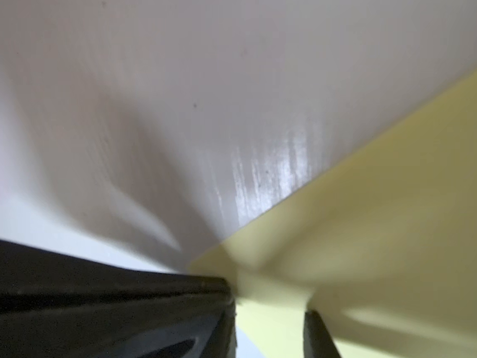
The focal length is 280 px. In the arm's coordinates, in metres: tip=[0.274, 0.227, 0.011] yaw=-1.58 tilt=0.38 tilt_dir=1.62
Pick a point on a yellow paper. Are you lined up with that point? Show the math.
Yellow paper: pixel (470, 250)
Going straight down, the gripper lands at: (272, 314)
Offset right in the image ≈ 0.048 m
Offset up in the image ≈ 0.045 m
Image right, in the arm's axes = (cos(yaw), sin(yaw)) = (cos(-1.58), sin(-1.58)) = (-0.009, -1.000)
Image up, in the arm's axes = (-sin(yaw), cos(yaw)) = (1.000, -0.009)
Move = offset right · image right + offset up · image up = 0.048 · (-0.009, -1.000) + 0.045 · (1.000, -0.009) = (0.045, -0.048) m
Goal = tip + move = (0.274, 0.227) + (0.045, -0.048) = (0.319, 0.179) m
Length of the move = √(0.045² + (-0.048)²) = 0.066 m
Lined up (within 0.02 m)? 0.066 ≥ 0.02, so no
